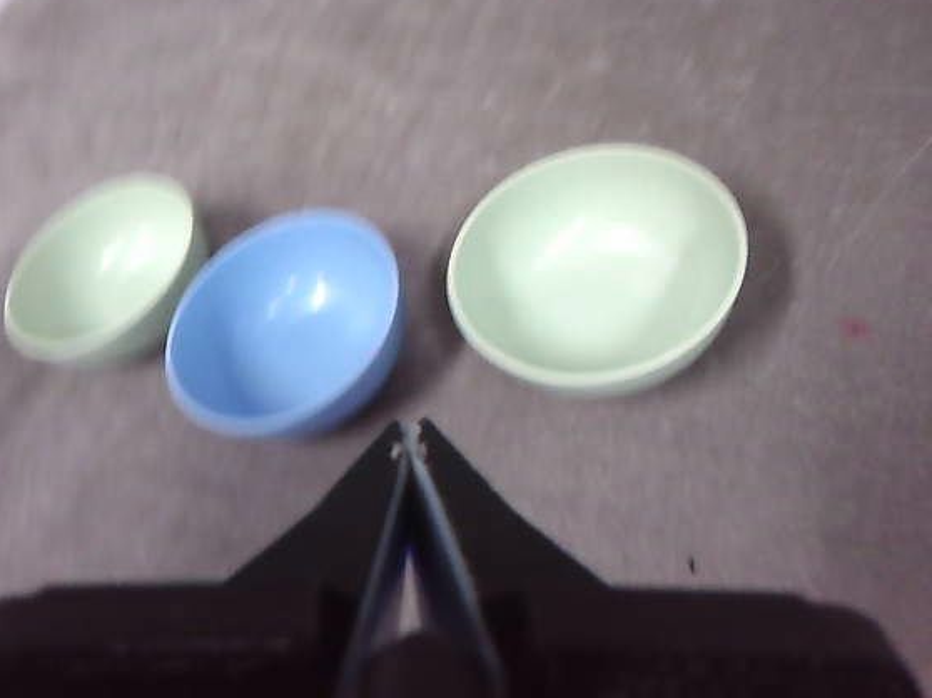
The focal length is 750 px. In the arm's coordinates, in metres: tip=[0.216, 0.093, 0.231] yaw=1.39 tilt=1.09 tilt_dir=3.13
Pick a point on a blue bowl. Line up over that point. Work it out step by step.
Blue bowl: at (284, 323)
Spot straight below the gripper: below the image
Offset right in the image ~ -0.148 m
Offset up in the image ~ 0.215 m
Image right, in the arm's axes = (cos(yaw), sin(yaw)) = (cos(1.39), sin(1.39)) = (0.180, 0.984)
Image up, in the arm's axes = (-sin(yaw), cos(yaw)) = (-0.984, 0.180)
Move = offset right * image right + offset up * image up = -0.148 * (0.180, 0.984) + 0.215 * (-0.984, 0.180) = (-0.238, -0.107) m
Goal = tip + move = (0.216, 0.093) + (-0.238, -0.107) = (-0.022, -0.014) m
Length of the move = sqrt((-0.238)**2 + (-0.107)**2) = 0.261 m
Lined up before moving (within 0.02 m)? 0.261 >= 0.02, so no
